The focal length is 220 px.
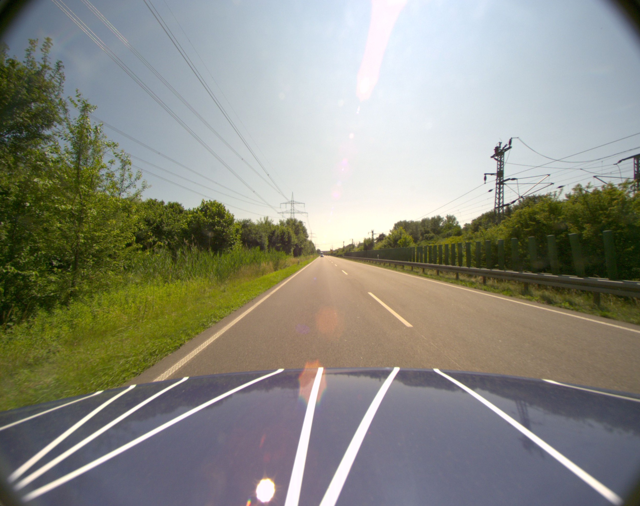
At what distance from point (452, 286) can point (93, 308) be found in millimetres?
13504

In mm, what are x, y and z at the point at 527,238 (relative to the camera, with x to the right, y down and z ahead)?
(10159, -820, 11074)

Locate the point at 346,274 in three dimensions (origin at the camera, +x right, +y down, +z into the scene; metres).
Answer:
(1.90, 1.46, 17.29)

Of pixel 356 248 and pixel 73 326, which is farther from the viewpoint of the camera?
pixel 356 248

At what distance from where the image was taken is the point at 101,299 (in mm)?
7161

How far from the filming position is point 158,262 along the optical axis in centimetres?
1128

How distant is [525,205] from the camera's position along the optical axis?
141 ft

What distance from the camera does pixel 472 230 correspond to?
2335 inches

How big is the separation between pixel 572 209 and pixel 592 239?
164cm

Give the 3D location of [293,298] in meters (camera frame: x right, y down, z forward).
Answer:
(-1.05, 1.63, 8.53)

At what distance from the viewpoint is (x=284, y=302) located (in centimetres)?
778

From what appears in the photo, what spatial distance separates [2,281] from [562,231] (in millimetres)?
18004

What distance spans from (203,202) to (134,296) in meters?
10.7

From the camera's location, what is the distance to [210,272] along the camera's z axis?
40.7ft

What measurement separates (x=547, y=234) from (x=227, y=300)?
13.8 m

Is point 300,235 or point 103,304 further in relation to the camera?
point 300,235

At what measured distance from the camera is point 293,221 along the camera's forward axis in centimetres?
5997

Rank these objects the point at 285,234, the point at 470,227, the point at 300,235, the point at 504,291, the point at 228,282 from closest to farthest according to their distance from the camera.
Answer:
the point at 504,291 → the point at 228,282 → the point at 285,234 → the point at 300,235 → the point at 470,227

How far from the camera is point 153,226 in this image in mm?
19715

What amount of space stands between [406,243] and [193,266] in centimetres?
2319

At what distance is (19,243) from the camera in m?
5.94

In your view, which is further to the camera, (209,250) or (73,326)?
(209,250)

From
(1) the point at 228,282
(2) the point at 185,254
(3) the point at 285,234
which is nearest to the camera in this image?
(1) the point at 228,282
